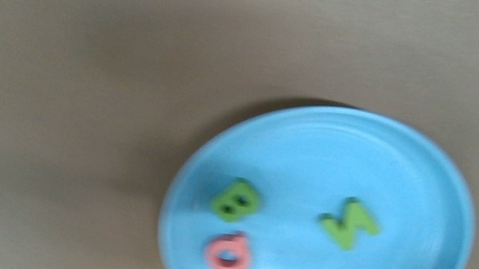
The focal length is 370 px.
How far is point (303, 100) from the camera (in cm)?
22.4
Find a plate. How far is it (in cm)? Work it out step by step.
Location: (412, 209)
Endpoints: (159, 239), (474, 217)
Span in pixels = sqrt((474 - 159)^2 + (239 - 217)^2) = 316 px
Physical span ≈ 19.7 cm
Depth = focal length * physical span / span in pixels = 370 * 19.7 / 316 = 23.1 cm
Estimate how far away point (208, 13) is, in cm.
20.6
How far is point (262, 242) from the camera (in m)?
0.269
